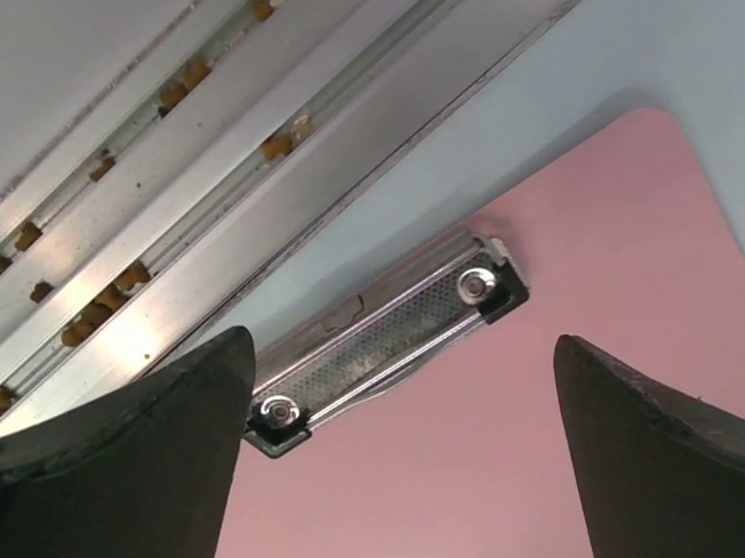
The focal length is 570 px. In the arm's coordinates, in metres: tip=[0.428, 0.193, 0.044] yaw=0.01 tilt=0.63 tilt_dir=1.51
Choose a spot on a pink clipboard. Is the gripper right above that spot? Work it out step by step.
Pink clipboard: pixel (417, 505)
Where the gripper would land: (397, 322)
Error right in the picture ≈ 0.007 m
Error up in the picture ≈ -0.070 m
Picture right, in the arm's axes = (cos(yaw), sin(yaw)) = (cos(0.01), sin(0.01)) = (1.000, 0.010)
Picture up, in the arm's axes = (-sin(yaw), cos(yaw)) = (-0.010, 1.000)
Move = error right * picture right + error up * picture up = 0.007 * (1.000, 0.010) + (-0.070) * (-0.010, 1.000) = (0.008, -0.070) m
Target = tip + move = (0.428, 0.193) + (0.008, -0.070) = (0.436, 0.123) m
Distance to move = sqrt(0.008^2 + (-0.070)^2) = 0.070 m
Lined up (within 0.02 m)? 0.070 >= 0.02, so no
